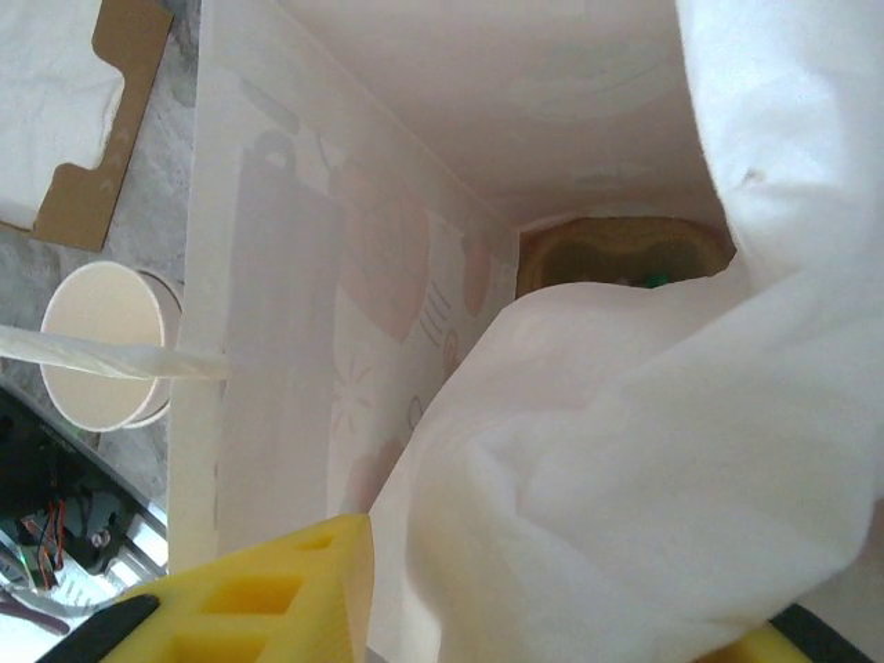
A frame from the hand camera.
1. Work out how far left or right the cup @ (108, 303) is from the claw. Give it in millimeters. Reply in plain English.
To line the gripper up with the cup @ (108, 303), it needs to move 184 mm left.
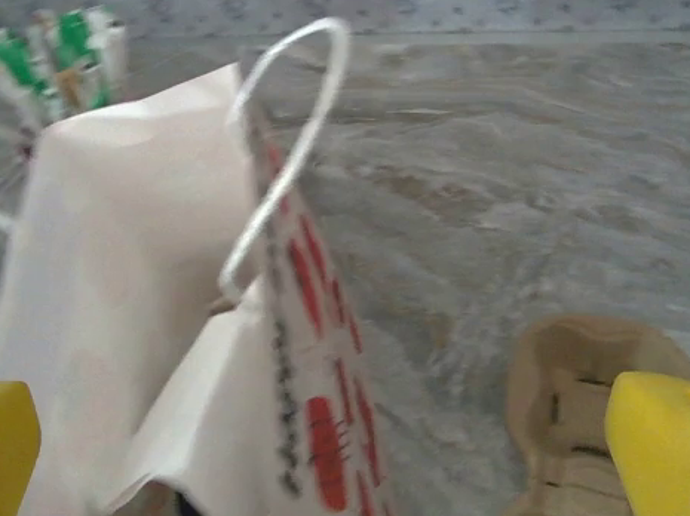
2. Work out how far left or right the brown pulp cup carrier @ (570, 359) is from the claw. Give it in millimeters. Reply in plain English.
To line the gripper up with the brown pulp cup carrier @ (570, 359), it needs to move 171 mm right.
